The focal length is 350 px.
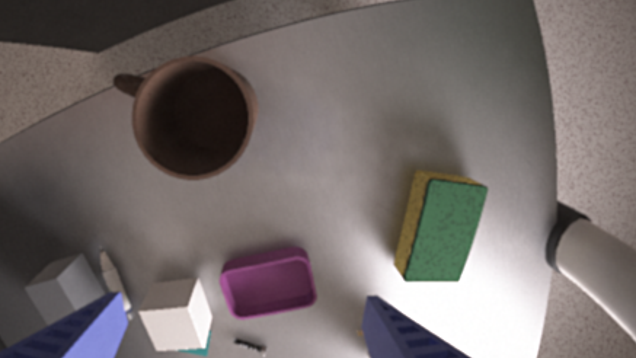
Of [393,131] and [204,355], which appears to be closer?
[393,131]

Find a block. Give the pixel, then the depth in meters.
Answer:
(64, 288), 0.274 meters

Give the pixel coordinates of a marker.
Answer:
(115, 283)

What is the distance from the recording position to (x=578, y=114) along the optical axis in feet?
4.298

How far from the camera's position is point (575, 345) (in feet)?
5.840

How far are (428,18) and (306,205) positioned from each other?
228 millimetres

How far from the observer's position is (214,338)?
37.7cm

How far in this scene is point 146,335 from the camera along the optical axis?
0.365 metres

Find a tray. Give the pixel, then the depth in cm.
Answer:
(268, 283), 36.1 cm

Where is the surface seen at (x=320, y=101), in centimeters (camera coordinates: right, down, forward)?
(0.4, -7.3, 32.2)

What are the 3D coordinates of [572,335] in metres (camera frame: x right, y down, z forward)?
(1.738, 0.987, 1.734)

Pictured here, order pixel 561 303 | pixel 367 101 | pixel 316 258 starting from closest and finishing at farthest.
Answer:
pixel 367 101 < pixel 316 258 < pixel 561 303

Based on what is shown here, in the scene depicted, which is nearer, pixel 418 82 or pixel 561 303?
pixel 418 82

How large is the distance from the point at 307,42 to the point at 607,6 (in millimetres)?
1906

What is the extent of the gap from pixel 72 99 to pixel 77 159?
3.231 ft

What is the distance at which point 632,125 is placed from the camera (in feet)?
4.555

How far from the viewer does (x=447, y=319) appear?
416 millimetres

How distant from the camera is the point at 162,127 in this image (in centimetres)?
25.9

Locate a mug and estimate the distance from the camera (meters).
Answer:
[191, 115], 0.304 meters

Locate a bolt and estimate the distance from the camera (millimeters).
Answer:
(251, 345), 376 millimeters

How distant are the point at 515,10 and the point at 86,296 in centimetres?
57.7

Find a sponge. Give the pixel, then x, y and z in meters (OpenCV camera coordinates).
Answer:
(438, 227), at (0.121, 0.047, 0.332)

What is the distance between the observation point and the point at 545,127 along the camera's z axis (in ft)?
1.196
